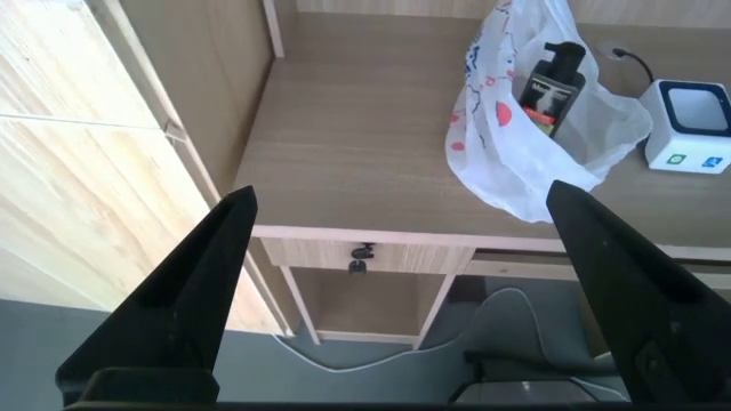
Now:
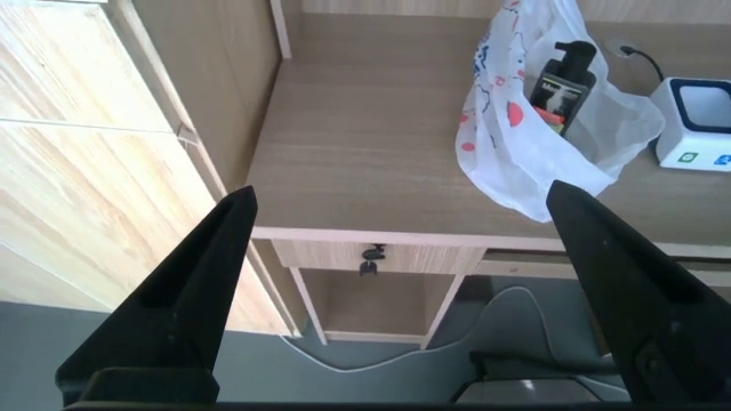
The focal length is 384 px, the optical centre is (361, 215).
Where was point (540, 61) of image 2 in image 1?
[531, 61]
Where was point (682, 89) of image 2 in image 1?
[671, 91]
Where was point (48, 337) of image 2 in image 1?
[39, 335]
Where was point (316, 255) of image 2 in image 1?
[306, 253]
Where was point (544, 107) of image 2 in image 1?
[534, 108]
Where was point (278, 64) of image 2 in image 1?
[270, 63]
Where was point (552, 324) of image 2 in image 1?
[544, 326]
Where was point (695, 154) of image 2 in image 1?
[683, 156]
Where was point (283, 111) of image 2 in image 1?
[275, 109]
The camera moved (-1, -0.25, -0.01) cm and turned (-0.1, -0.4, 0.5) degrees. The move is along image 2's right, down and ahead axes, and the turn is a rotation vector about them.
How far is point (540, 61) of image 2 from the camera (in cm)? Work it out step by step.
In image 1: (531, 61)
Lens distortion: small
With the camera's turn undone = (531, 61) rotated by (0.1, 0.4, -0.5) degrees = (533, 58)
Disparity in x = 533 - 540 = -7 px, too small to triangulate
Estimated depth ≈ 56.1 cm
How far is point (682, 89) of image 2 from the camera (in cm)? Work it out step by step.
In image 1: (671, 91)
Lens distortion: small
With the camera's turn undone = (671, 91) rotated by (0.1, 0.4, -0.5) degrees = (675, 87)
Disparity in x = 675 - 682 = -7 px, too small to triangulate
Estimated depth ≈ 48.5 cm
